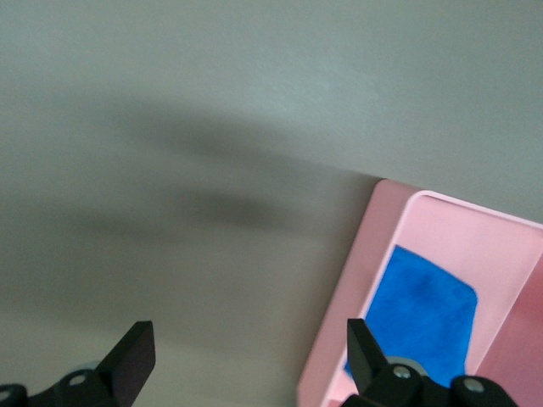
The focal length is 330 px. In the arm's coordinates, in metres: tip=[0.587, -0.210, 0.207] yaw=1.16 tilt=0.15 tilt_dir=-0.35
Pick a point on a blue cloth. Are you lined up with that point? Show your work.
Blue cloth: pixel (419, 318)
Going straight down, the gripper lands at: (260, 208)
Error right in the image: about 0.183 m
Error up in the image: about -0.127 m
Image right, in the arm's axes = (cos(yaw), sin(yaw)) = (cos(1.16), sin(1.16)) = (0.399, 0.917)
Image up, in the arm's axes = (-sin(yaw), cos(yaw)) = (-0.917, 0.399)
Move = error right * image right + error up * image up = 0.183 * (0.399, 0.917) + (-0.127) * (-0.917, 0.399) = (0.189, 0.117) m
Goal = tip + move = (0.587, -0.210) + (0.189, 0.117) = (0.776, -0.093) m
Length of the move = sqrt(0.189^2 + 0.117^2) = 0.222 m
Lined up (within 0.02 m)? 0.222 >= 0.02, so no
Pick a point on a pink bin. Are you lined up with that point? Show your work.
Pink bin: pixel (490, 248)
Going straight down, the gripper lands at: (260, 208)
Error right in the image: about 0.274 m
Error up in the image: about -0.054 m
Image right, in the arm's axes = (cos(yaw), sin(yaw)) = (cos(1.16), sin(1.16)) = (0.399, 0.917)
Image up, in the arm's axes = (-sin(yaw), cos(yaw)) = (-0.917, 0.399)
Move = error right * image right + error up * image up = 0.274 * (0.399, 0.917) + (-0.054) * (-0.917, 0.399) = (0.159, 0.230) m
Goal = tip + move = (0.587, -0.210) + (0.159, 0.230) = (0.746, 0.020) m
Length of the move = sqrt(0.159^2 + 0.230^2) = 0.280 m
Lined up (within 0.02 m)? 0.280 >= 0.02, so no
